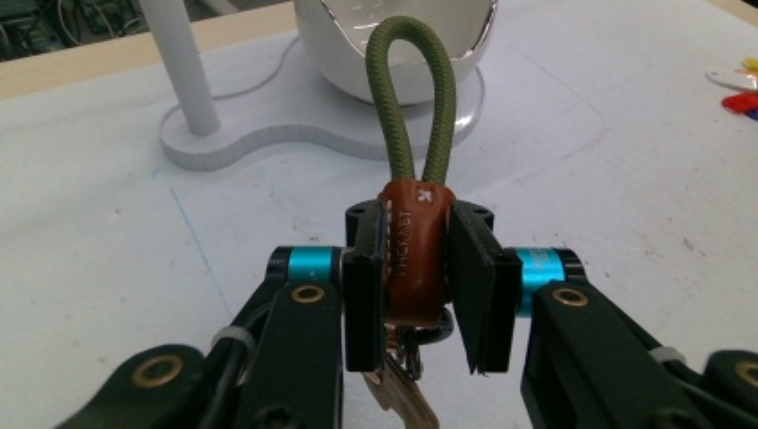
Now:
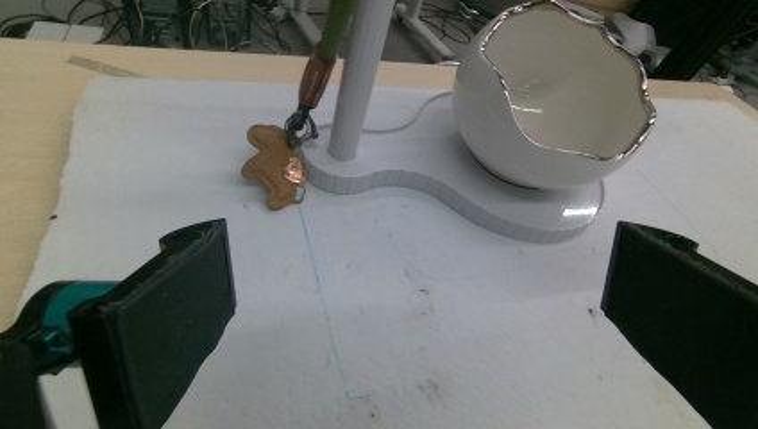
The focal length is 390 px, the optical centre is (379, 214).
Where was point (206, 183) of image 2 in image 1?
[71, 200]
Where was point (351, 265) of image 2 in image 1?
[237, 236]
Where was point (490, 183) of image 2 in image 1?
[365, 112]
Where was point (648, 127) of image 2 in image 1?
[491, 13]
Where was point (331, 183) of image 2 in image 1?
[200, 161]
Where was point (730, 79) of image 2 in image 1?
out of view
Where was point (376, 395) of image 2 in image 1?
hidden
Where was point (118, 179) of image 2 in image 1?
out of view
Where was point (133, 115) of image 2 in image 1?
out of view
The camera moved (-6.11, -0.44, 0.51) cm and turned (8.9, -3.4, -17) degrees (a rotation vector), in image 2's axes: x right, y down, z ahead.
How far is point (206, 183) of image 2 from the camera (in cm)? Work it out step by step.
In image 1: (71, 200)
Lens distortion: small
Corrected for the turn = (71, 200) rotated by (-8.9, 3.4, 17) degrees = (117, 177)
Disparity in x = 117 - 206 = -89 px
Pixels from centre = 117 - 379 = -262 px
Depth = (focal length × move right - pixels from centre × move ahead) / disparity = (390 × (-6.11) - (-262) × 0.51) / (-89) = (-2382.9 - (-133.62)) / (-89) = -2249.28 / (-89) = 25.3 cm
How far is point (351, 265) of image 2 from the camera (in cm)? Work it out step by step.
In image 1: (237, 236)
Lens distortion: small
Corrected for the turn = (237, 236) rotated by (-8.9, 3.4, 17) degrees = (252, 257)
Disparity in x = 252 - 351 = -99 px
Pixels from centre = 252 - 379 = -127 px
Depth = (focal length × move right - pixels from centre × move ahead) / disparity = (390 × (-6.11) - (-127) × 0.51) / (-99) = (-2382.9 - (-64.77)) / (-99) = -2318.13 / (-99) = 23.4 cm
